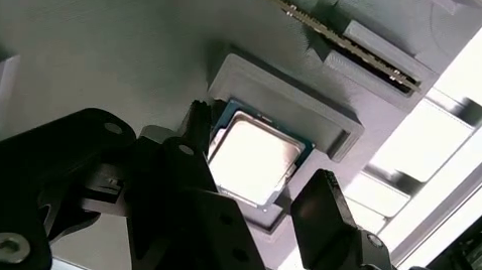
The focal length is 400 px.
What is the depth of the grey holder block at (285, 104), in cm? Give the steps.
Real span ≈ 5.7 cm
Endpoints: (218, 70), (355, 141)
Span in the image = √((355 − 218)² + (141 − 70)²) = 154 px
Distance from the camera = focal length × real span / span in the image = 400 × 5.7 / 154 = 14.8 cm
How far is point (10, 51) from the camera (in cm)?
14.7
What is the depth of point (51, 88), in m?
0.154
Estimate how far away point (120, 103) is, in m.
0.157
